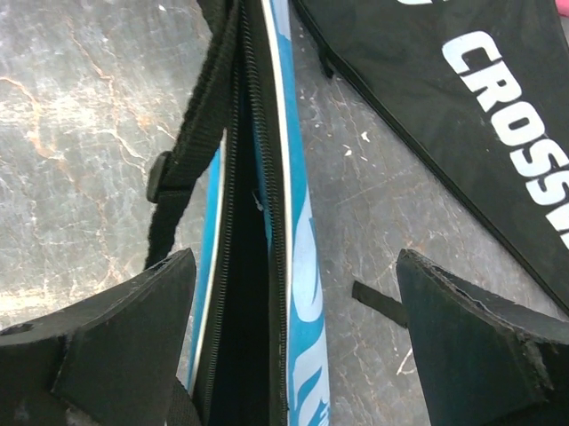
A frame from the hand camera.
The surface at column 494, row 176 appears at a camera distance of 39.7 cm.
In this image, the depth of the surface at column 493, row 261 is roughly 42.4 cm.
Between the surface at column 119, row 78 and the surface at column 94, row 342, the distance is 32.9 cm.
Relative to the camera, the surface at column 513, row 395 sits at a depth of 6.8 cm.
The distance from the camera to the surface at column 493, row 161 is 39.3 cm.
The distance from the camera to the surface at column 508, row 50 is 37.1 cm.
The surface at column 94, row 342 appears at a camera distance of 7.8 cm.
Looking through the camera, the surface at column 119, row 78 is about 35.1 cm away.
